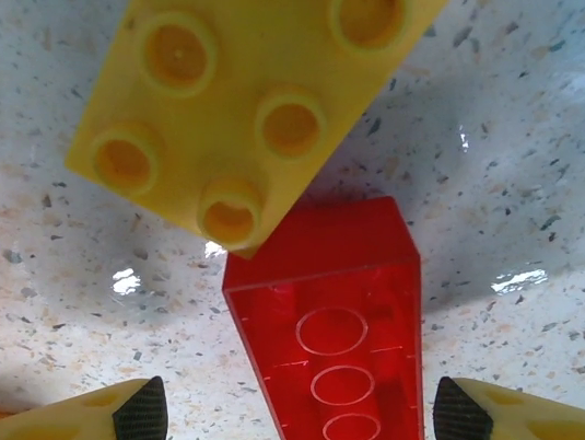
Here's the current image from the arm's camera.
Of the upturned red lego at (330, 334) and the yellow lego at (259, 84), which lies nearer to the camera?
the yellow lego
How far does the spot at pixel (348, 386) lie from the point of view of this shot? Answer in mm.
~87 millimetres
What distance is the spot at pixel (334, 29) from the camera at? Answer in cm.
~5.1 centimetres
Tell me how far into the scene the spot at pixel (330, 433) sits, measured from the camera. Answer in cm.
~9.4 centimetres
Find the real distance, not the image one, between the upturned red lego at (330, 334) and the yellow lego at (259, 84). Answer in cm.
~4.6 centimetres
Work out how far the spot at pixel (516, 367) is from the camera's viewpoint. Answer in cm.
~11.8 centimetres
